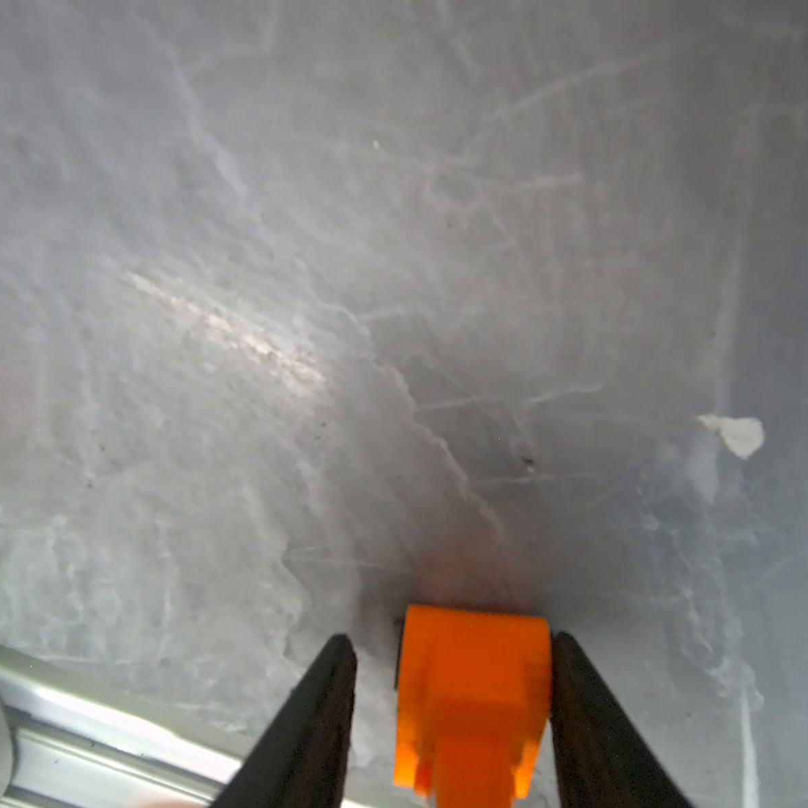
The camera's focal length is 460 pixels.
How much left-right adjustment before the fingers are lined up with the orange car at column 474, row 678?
Just about 0.2 inches to the right.
